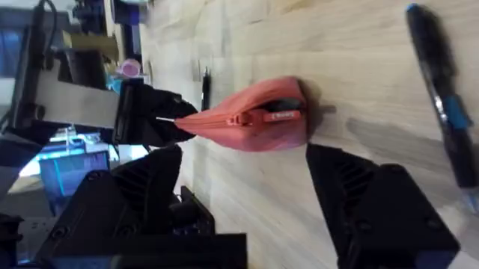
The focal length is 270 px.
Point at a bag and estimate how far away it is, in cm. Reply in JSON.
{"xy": [255, 122], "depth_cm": 26.9}
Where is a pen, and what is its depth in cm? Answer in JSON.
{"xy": [429, 41], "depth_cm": 18.5}
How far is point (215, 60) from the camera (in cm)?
49.3
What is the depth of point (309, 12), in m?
0.287
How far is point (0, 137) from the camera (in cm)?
40.4
